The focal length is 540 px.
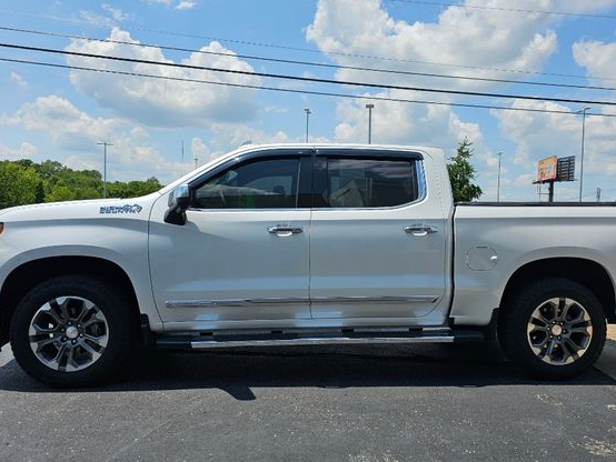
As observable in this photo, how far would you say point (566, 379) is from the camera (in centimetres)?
462

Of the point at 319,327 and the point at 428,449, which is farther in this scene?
the point at 319,327

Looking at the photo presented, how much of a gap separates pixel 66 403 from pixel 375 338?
2.43 metres

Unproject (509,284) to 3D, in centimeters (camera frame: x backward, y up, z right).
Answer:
(-471, -47, 177)

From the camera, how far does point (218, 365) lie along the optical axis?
510 cm

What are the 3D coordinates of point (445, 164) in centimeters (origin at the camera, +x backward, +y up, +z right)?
(-484, 59, 123)

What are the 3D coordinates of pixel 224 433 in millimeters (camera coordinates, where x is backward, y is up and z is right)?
(-3575, -1333, -551)

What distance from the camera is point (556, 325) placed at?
15.0 feet

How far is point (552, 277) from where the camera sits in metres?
4.71

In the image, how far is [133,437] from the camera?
3542 millimetres

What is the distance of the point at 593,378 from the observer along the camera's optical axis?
4.77 metres

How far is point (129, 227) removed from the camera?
4.42m

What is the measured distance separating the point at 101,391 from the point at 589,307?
13.5 ft

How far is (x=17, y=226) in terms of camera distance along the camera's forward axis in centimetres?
440

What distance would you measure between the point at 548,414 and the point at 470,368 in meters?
1.18

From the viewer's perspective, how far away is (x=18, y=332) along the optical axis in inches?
171

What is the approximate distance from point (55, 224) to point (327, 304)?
2270 millimetres

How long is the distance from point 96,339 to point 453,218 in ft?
10.1

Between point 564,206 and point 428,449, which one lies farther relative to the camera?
point 564,206

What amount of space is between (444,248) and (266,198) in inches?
60.8

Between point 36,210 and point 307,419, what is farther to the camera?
point 36,210
